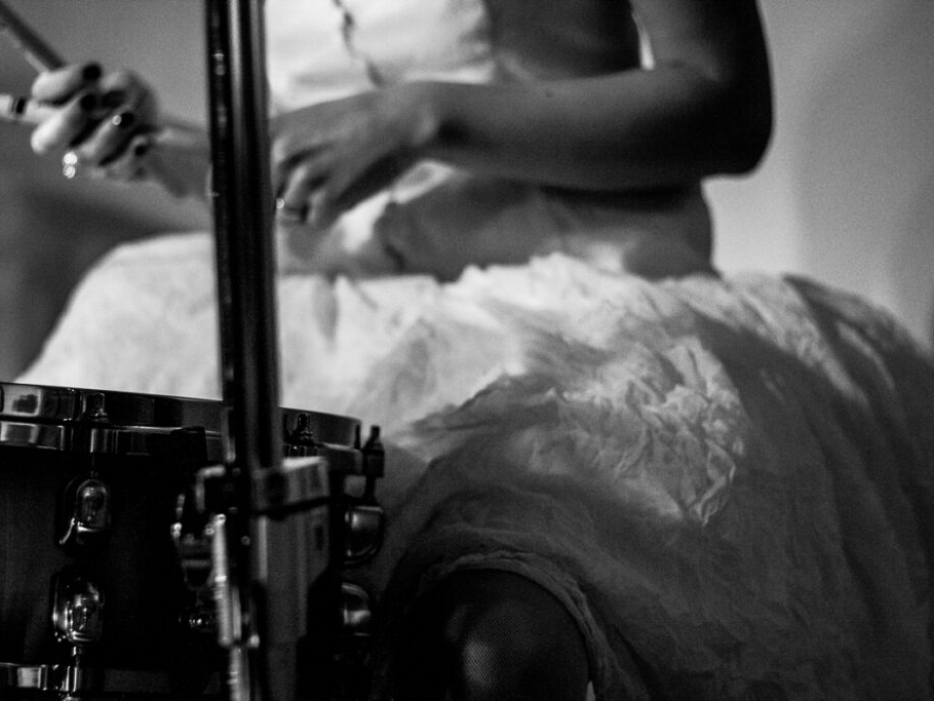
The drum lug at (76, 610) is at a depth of 1.03 m.
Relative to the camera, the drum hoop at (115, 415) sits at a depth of 1.04 m.
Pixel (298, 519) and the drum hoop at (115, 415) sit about 0.17 m from each other.
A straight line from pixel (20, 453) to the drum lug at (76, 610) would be 0.10 m long.
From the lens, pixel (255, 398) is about 0.92 m away.
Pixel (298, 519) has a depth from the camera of 0.93 m.
